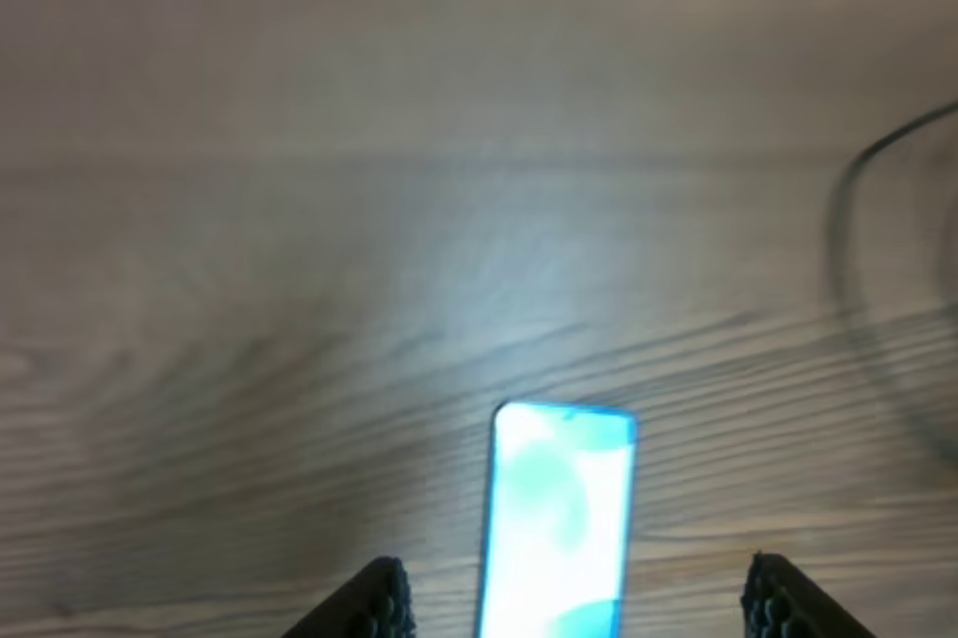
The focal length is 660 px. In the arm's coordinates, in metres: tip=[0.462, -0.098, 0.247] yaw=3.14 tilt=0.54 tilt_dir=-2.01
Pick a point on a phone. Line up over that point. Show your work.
Phone: at (561, 444)
Spot straight below the gripper: (435, 440)
Gap right in the picture ~ 0.064 m
Gap up in the picture ~ -0.002 m
Picture right, in the arm's axes = (cos(yaw), sin(yaw)) = (cos(3.14), sin(3.14)) = (-1.000, 0.002)
Picture up, in the arm's axes = (-sin(yaw), cos(yaw)) = (-0.002, -1.000)
Move = gap right * picture right + gap up * picture up = 0.064 * (-1.000, 0.002) + (-0.002) * (-0.002, -1.000) = (-0.064, 0.002) m
New position = tip + move = (0.462, -0.098) + (-0.064, 0.002) = (0.398, -0.096) m
Distance to move = sqrt((-0.064)**2 + 0.002**2) = 0.064 m
Lined up before the move (within 0.02 m)? 0.064 >= 0.02, so no
